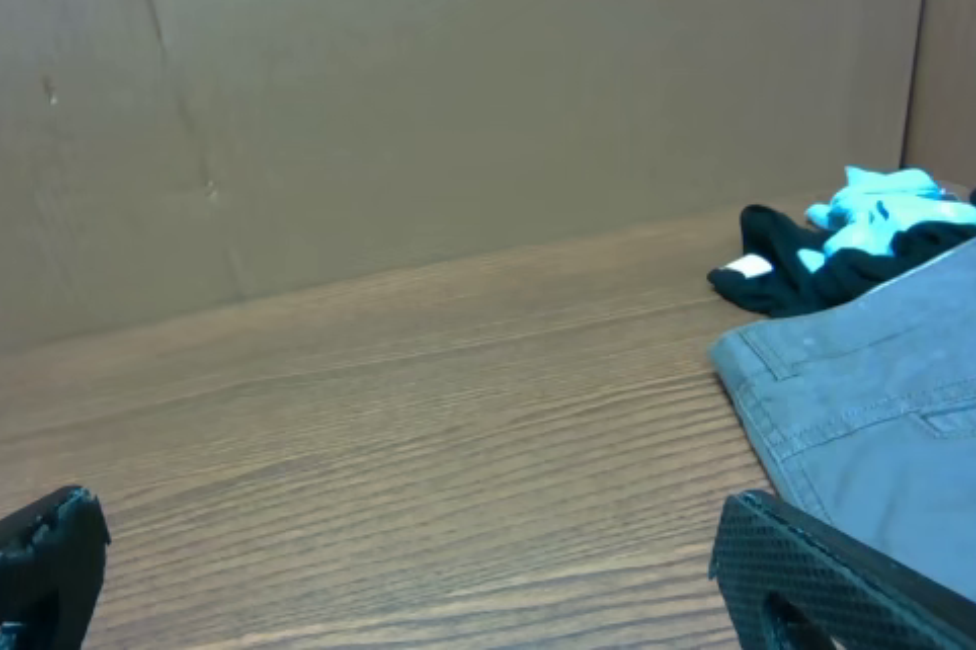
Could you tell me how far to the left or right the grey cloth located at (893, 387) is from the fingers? right 24.0 centimeters
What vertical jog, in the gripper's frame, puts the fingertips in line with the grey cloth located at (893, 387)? down 11.1 centimeters
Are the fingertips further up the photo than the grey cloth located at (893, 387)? no
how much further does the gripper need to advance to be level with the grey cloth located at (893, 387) about 20.4 centimeters
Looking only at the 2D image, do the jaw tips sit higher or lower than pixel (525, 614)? higher
